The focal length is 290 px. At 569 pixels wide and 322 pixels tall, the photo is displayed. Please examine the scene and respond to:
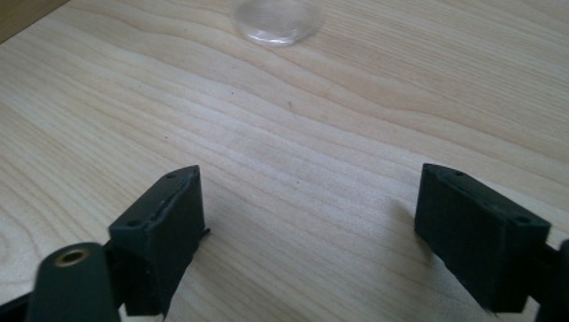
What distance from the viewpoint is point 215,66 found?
5.58 inches

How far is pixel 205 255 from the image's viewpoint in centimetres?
9.8

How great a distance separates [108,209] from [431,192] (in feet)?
0.36

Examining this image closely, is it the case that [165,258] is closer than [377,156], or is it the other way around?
[165,258]

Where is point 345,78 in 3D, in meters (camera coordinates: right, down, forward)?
(0.029, -0.039, 0.137)

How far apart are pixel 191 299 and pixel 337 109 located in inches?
3.63

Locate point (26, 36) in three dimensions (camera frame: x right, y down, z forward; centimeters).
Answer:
(-13.6, -6.6, 15.4)

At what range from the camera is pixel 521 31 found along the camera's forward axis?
153mm

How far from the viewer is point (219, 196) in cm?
10.8

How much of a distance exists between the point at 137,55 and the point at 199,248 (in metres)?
0.10

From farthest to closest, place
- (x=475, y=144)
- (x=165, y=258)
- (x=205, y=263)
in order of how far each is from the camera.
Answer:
1. (x=475, y=144)
2. (x=205, y=263)
3. (x=165, y=258)

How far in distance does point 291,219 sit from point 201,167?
41mm

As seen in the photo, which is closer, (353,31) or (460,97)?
(460,97)

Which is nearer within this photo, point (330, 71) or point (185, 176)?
point (185, 176)

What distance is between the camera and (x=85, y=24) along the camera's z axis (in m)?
0.16

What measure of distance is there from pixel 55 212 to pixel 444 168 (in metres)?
0.13

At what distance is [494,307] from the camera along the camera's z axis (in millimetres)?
61

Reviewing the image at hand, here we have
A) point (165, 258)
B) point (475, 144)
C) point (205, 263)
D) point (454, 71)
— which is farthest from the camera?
point (454, 71)

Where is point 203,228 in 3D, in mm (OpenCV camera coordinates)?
(-27, 23, 99)

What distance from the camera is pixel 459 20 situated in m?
0.16

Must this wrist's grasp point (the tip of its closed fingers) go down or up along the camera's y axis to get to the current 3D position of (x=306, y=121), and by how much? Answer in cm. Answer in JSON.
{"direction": "up", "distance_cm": 2.3}

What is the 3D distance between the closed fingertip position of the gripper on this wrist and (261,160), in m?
0.02

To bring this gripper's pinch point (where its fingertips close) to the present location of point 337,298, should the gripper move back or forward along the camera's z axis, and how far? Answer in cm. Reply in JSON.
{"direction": "back", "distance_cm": 2.1}

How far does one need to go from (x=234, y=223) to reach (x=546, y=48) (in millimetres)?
175

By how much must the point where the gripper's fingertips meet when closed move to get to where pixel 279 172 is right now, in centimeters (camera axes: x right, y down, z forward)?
(-1.0, -0.2, 0.1)

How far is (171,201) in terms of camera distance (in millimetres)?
68

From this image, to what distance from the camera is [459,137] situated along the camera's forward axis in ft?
0.40
